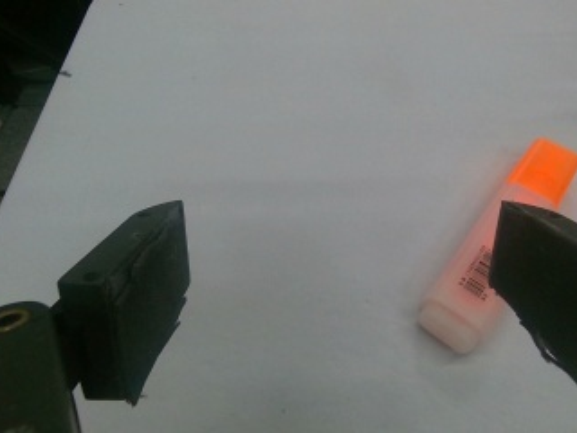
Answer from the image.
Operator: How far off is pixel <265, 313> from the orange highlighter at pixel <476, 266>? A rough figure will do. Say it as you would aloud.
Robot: Eight centimetres
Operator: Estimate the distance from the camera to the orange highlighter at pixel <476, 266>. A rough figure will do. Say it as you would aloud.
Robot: Fifteen centimetres
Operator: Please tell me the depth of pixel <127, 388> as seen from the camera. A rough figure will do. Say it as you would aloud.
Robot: Seven centimetres
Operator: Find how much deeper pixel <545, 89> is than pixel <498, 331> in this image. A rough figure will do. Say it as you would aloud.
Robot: Nine centimetres
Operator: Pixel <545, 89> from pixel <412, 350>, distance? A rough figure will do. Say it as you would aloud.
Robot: Twenty centimetres
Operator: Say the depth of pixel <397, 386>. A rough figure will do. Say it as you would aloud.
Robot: Fourteen centimetres
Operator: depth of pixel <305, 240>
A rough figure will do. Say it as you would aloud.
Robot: Seventeen centimetres
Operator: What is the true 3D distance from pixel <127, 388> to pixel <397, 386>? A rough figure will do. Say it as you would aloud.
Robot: Ten centimetres
